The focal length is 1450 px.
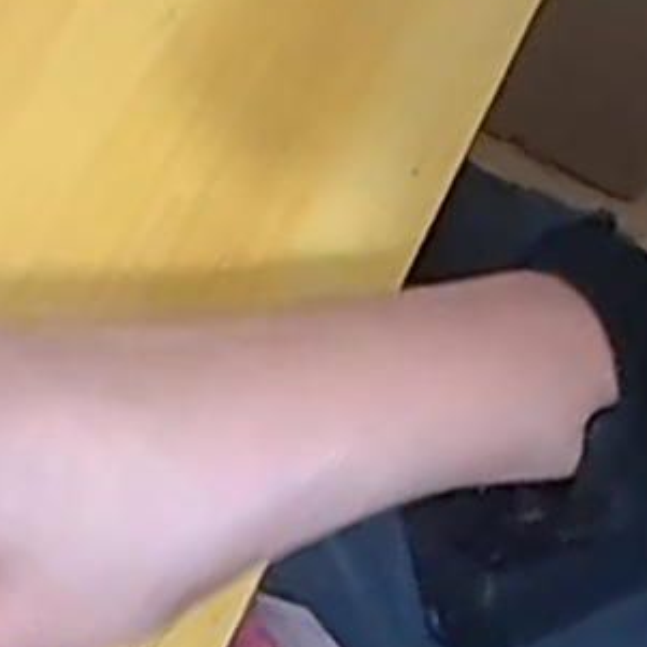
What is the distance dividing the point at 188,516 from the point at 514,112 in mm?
761

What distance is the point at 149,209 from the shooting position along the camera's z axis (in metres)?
0.42

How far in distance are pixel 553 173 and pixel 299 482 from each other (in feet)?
2.55

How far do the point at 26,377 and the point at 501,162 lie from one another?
79.3 centimetres

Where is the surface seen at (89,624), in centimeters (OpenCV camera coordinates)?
(-4.6, 6.0, 28.2)

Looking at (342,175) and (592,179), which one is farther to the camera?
(592,179)

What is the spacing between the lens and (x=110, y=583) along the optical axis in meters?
0.28

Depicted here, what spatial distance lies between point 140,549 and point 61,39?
0.21 m

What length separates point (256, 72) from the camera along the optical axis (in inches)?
17.60

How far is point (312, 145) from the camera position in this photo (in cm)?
43.8

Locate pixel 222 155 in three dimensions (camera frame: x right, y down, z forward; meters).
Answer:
(-0.030, -0.049, 0.430)

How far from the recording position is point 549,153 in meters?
1.02

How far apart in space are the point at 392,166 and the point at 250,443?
175 millimetres

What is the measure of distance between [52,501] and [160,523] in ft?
0.07

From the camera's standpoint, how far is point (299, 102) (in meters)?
0.45

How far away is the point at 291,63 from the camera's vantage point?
45.1cm

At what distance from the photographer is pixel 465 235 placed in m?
0.44

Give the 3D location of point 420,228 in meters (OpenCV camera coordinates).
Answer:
(0.027, -0.027, 0.430)

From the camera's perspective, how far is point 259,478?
0.28 meters
